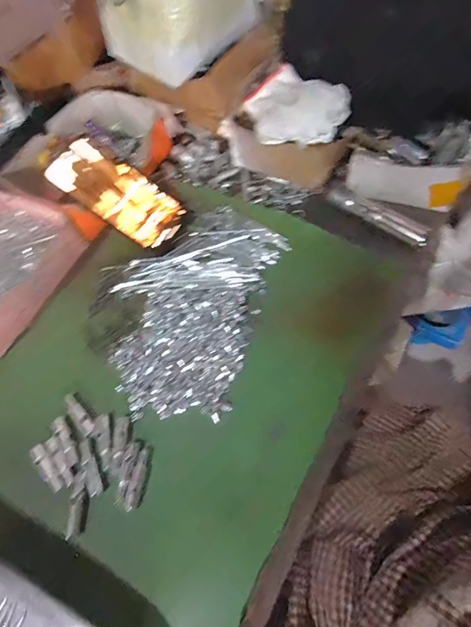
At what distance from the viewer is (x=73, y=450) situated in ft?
1.150

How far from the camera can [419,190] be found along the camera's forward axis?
420 mm

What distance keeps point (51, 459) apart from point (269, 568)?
0.224 metres

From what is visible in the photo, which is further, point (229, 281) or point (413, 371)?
point (413, 371)

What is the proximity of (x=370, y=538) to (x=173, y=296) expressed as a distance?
1.173 ft

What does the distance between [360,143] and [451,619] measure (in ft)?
1.417

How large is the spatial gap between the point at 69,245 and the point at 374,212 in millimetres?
371

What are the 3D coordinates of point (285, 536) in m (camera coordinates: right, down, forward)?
(0.044, 0.196, 0.317)

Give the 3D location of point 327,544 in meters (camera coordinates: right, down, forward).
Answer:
(0.102, 0.257, 0.401)

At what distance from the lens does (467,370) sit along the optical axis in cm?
88.9

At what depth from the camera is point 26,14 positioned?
403 mm

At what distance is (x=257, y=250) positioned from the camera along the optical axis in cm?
42.7

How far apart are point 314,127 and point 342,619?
0.513 m

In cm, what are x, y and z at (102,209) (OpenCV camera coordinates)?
(-15.5, -12.1, 42.1)

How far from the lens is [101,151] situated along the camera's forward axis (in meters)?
0.429

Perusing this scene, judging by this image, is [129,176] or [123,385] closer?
[123,385]

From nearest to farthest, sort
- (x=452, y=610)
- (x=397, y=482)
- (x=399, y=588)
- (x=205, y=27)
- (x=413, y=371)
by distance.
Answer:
(x=452, y=610), (x=399, y=588), (x=205, y=27), (x=397, y=482), (x=413, y=371)

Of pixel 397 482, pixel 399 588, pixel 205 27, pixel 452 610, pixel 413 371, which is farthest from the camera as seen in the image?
pixel 413 371

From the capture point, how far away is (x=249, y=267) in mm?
419

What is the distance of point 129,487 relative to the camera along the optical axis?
32.7 cm

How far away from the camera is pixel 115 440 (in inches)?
13.79

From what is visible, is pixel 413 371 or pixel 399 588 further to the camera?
pixel 413 371

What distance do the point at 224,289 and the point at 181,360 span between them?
9.3 cm
